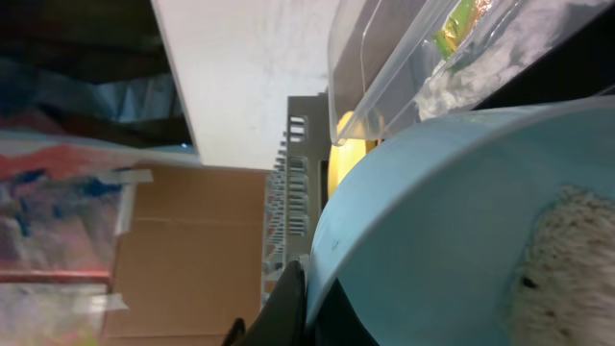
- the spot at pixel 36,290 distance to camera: 100.5 centimeters.
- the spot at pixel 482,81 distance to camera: 20.8 centimeters.
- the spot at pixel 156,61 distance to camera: 74.8 centimeters.
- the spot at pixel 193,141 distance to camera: 105.6 centimeters.
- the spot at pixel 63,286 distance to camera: 102.2 centimeters.
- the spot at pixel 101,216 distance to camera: 109.7 centimeters.
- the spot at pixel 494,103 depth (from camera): 20.0 centimeters.
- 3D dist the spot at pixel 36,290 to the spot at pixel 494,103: 135.0 centimeters.
